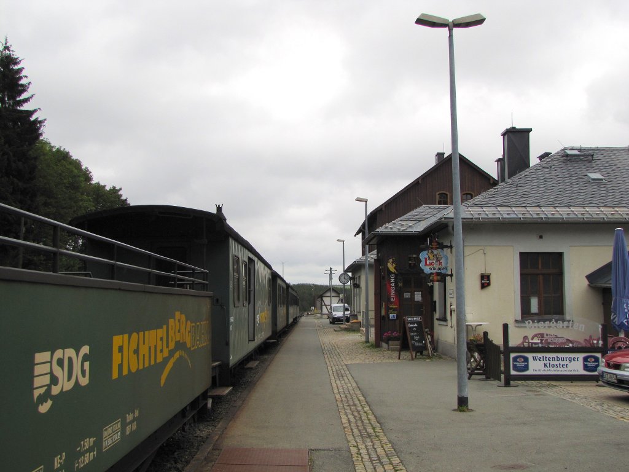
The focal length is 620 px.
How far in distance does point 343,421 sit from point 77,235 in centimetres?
592

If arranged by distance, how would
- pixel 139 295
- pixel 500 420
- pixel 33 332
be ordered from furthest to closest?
pixel 500 420
pixel 139 295
pixel 33 332

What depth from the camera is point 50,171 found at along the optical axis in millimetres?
40219

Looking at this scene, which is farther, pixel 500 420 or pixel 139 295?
pixel 500 420

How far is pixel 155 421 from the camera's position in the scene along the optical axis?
5371 mm

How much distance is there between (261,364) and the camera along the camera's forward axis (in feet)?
59.3

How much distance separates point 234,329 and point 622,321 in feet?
26.4

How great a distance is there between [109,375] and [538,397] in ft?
27.7

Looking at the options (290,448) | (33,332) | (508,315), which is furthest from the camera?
(508,315)

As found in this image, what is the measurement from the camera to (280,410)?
9828mm

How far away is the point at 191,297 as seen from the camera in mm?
7035

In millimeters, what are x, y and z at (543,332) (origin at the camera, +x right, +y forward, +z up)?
(6102, 16391, -2573)

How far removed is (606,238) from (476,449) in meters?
11.6

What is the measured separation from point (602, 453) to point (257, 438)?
4.00m

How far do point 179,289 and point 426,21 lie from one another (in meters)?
5.81

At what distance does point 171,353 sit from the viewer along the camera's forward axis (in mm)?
5969

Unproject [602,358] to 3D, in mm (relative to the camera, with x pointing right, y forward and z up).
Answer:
(5451, 11648, -2316)

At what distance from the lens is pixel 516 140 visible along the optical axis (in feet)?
78.2

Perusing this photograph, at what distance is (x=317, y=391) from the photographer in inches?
475

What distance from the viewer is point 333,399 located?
11.0 metres

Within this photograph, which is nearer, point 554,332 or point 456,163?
point 456,163

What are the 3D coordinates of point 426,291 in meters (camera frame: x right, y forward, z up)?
(3.75, 20.64, -1.86)
